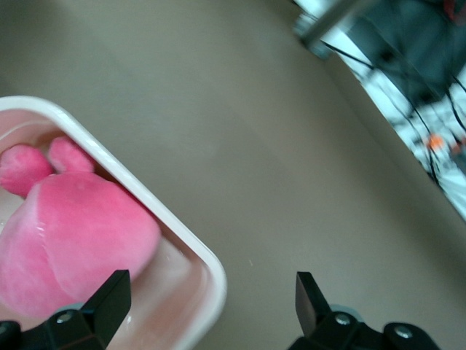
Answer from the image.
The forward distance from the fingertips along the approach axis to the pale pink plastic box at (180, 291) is 23.8 centimeters.
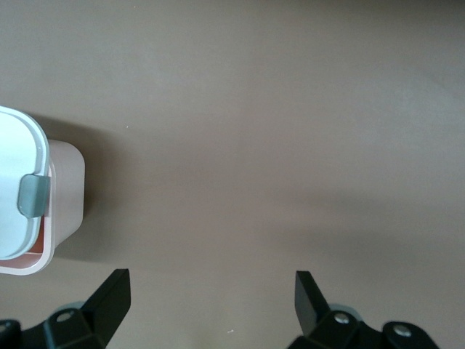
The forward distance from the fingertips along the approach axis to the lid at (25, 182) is 24.2 centimeters.
